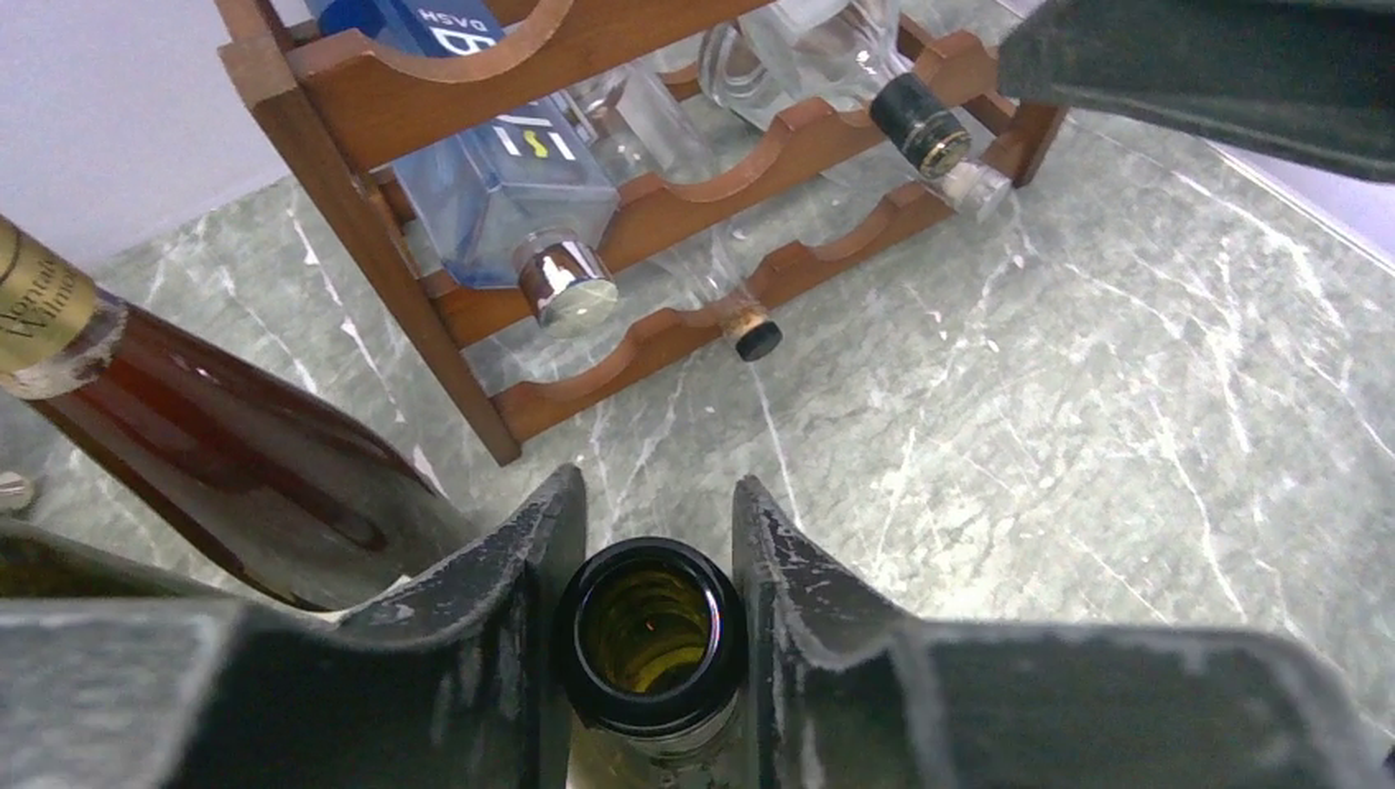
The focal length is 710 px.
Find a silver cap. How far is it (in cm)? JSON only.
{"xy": [568, 288], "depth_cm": 26.3}
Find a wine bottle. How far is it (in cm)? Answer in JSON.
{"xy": [652, 615], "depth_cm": 12.2}
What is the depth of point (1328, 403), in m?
0.430
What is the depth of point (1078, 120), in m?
0.548
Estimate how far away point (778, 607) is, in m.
0.079
